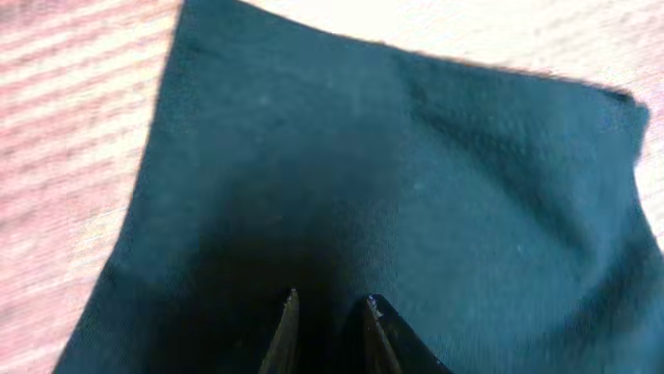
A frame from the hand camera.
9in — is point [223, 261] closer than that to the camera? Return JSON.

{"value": true}

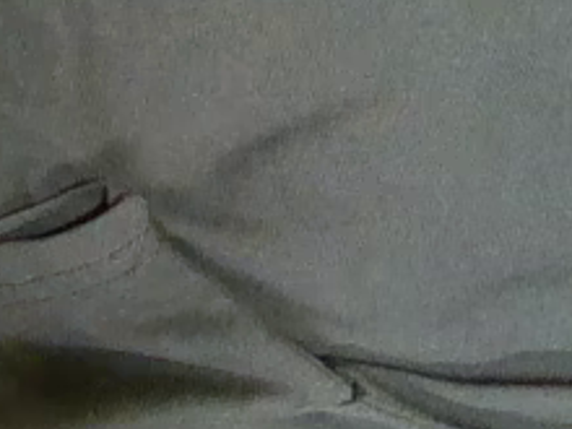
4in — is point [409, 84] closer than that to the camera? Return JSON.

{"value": false}

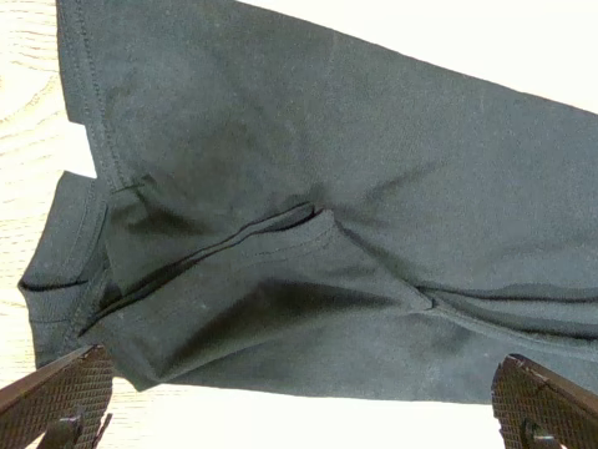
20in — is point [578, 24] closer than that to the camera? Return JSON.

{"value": true}

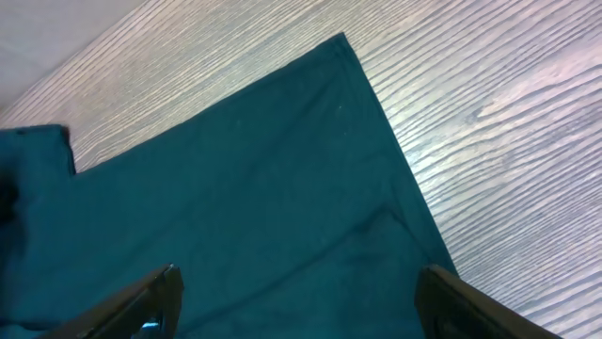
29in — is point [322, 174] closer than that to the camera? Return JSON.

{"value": true}

